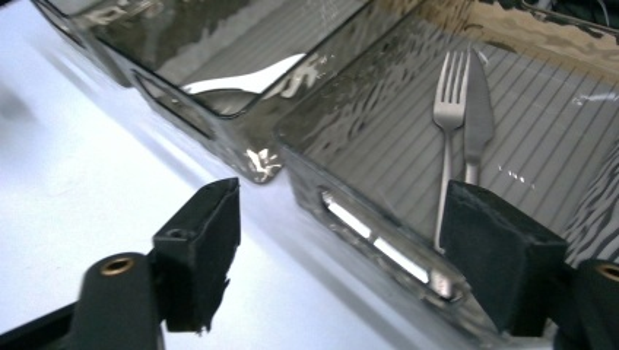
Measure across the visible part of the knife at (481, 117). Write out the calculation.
Physical size ~ 2.0 cm
Opposite edges: (466, 117), (492, 117)
Apparent size = 492 - 466 = 26 px
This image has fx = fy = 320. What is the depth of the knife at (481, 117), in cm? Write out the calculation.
Distance = focal length * physical size / apparent size = 320 * 2.0 / 26 = 24.6 cm
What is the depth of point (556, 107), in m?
0.246
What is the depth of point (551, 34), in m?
0.270
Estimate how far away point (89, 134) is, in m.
0.290
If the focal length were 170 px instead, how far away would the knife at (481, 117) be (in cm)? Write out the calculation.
Distance = focal length * physical size / apparent size = 170 * 2.0 / 26 = 13.1 cm
